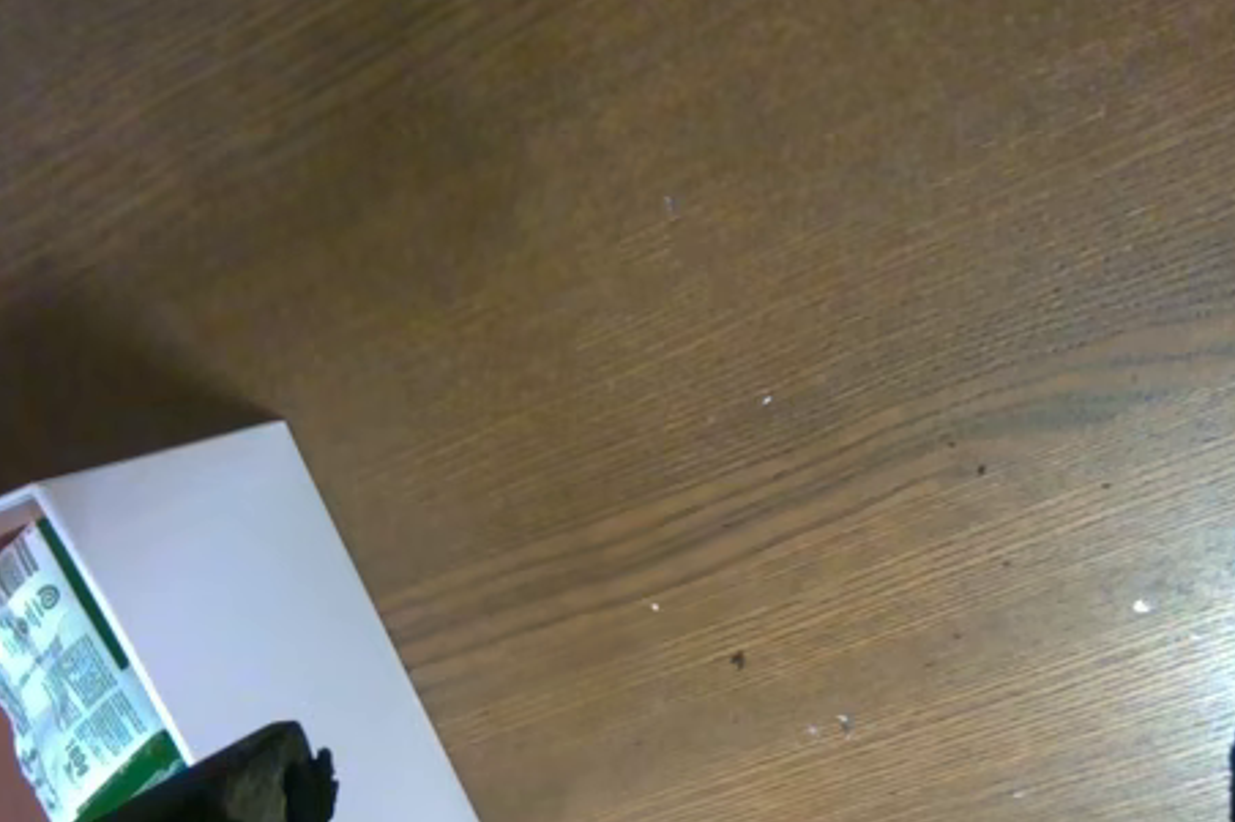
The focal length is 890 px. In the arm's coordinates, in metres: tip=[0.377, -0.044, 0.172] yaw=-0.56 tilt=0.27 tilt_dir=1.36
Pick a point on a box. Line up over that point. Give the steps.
Box: at (195, 528)
Where the gripper would land: (803, 459)
Offset right in the image ≈ -0.158 m
Offset up in the image ≈ -0.011 m
Image right, in the arm's axes = (cos(yaw), sin(yaw)) = (cos(-0.56), sin(-0.56)) = (0.847, -0.531)
Image up, in the arm's axes = (-sin(yaw), cos(yaw)) = (0.531, 0.847)
Move = offset right × image right + offset up × image up = -0.158 × (0.847, -0.531) + (-0.011) × (0.531, 0.847) = (-0.140, 0.075) m
Goal = tip + move = (0.377, -0.044) + (-0.140, 0.075) = (0.237, 0.031) m
Distance to move = √((-0.140)² + 0.075²) = 0.159 m
Already lined up (within 0.02 m)? 0.159 ≥ 0.02, so no
